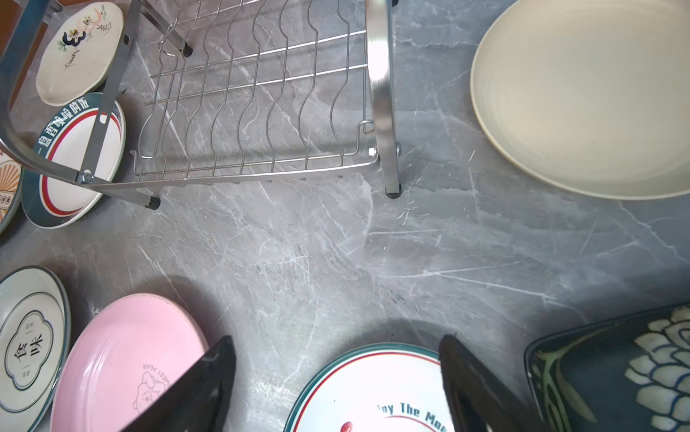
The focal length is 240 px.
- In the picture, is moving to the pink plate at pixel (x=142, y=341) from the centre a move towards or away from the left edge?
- Towards
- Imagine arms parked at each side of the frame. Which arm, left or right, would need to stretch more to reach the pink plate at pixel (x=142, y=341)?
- Right
